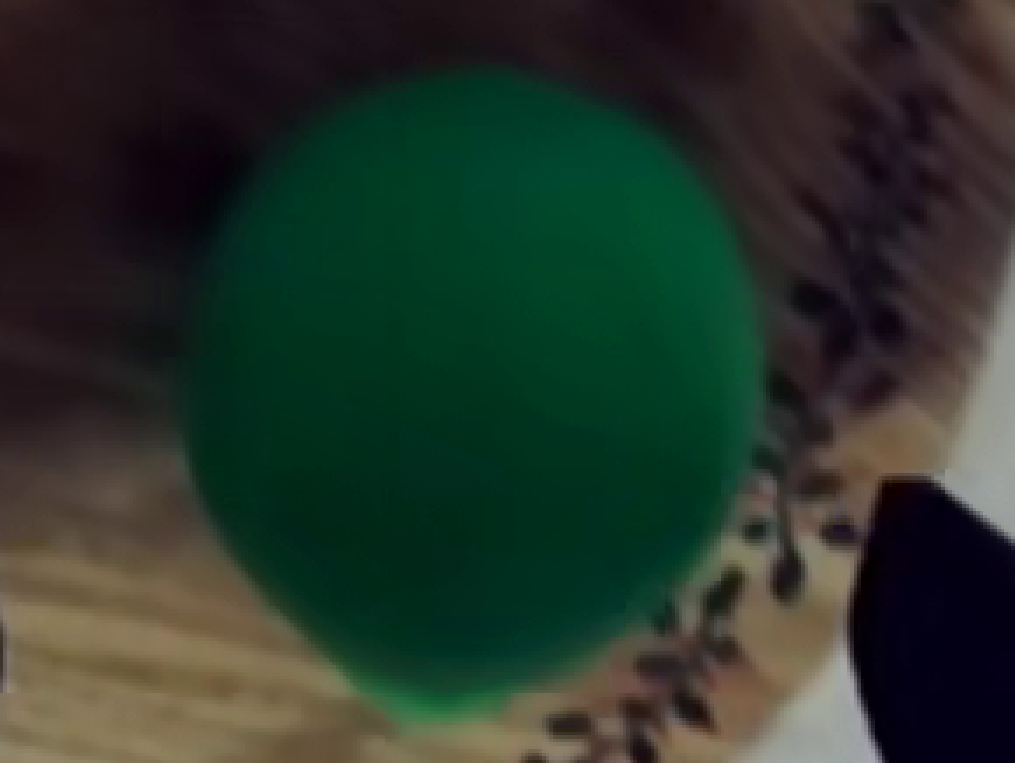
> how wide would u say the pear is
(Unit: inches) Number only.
2.3
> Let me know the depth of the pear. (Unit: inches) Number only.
4.8
